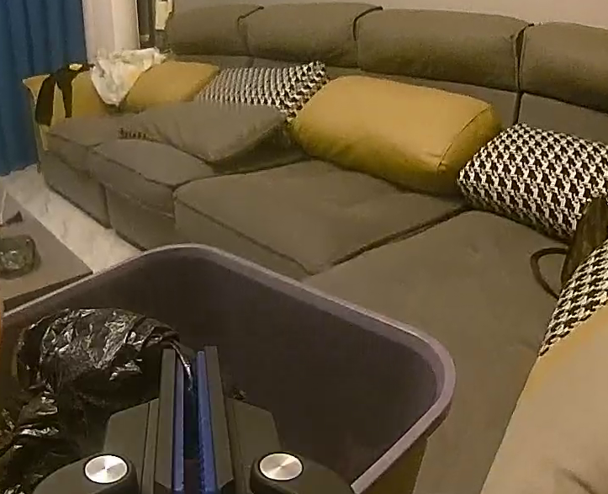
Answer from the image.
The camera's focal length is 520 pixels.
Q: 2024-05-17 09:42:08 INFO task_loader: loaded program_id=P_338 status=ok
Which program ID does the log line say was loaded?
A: P_338
Q: nearer the camera? pixel <384, 350> or pixel <270, 6>
A: pixel <384, 350>
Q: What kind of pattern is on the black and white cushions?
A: They have a houndstooth-style check pattern.
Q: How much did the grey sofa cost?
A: I can't tell its price from the photo.
Q: Which lies at a shorter distance from the camera: pixel <107, 7> or pixel <283, 51>?
A: pixel <283, 51>
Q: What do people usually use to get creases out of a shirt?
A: An iron
Q: How far from the camera would you say the crumpled black plastic bag @ <90, 354> is, in centimetres?
A: around 13 centimeters
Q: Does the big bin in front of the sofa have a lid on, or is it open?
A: It is open at the top, with no lid on.
